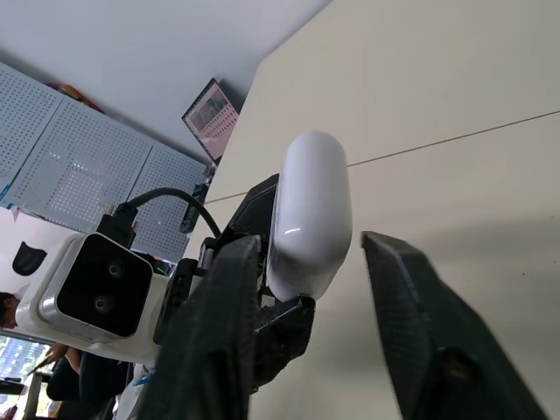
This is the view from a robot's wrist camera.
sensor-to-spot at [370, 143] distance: 36.8 centimeters
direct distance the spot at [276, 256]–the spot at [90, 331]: 10.5 centimeters
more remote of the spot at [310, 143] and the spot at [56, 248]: the spot at [56, 248]
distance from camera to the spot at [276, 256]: 10.1 centimeters
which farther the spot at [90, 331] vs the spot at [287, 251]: the spot at [90, 331]
